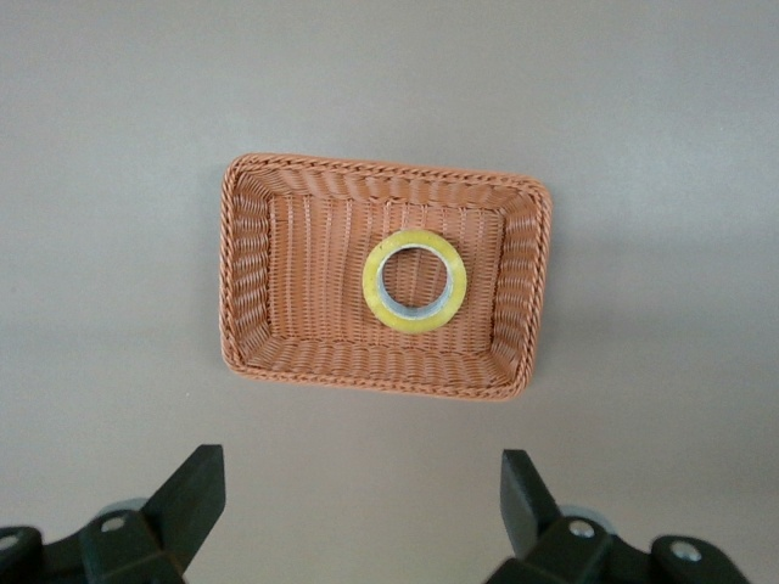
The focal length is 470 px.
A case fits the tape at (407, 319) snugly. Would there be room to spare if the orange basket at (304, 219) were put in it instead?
No.
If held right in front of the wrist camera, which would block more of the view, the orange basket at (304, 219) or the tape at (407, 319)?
The orange basket.
